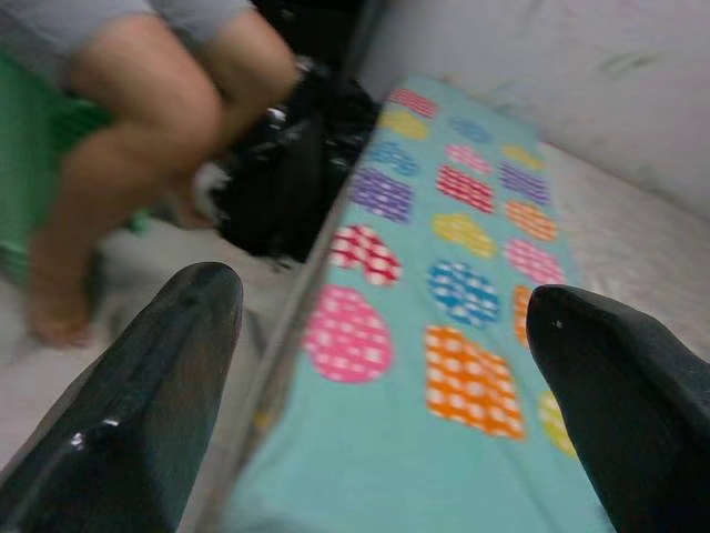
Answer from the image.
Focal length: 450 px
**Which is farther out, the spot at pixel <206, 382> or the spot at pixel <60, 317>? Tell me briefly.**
Farther: the spot at pixel <60, 317>

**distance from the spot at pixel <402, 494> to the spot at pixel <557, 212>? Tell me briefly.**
Best guess: 81.2 cm.

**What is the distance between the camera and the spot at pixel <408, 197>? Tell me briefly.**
It's about 80.1 cm away.

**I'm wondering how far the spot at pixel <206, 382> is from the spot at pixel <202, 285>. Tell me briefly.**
~1.8 cm

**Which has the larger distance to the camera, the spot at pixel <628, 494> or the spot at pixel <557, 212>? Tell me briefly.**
The farther one is the spot at pixel <557, 212>.

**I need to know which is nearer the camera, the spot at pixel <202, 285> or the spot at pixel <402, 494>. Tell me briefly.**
The spot at pixel <202, 285> is closer to the camera.

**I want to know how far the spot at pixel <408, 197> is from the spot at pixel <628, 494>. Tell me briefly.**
About 75.0 cm.

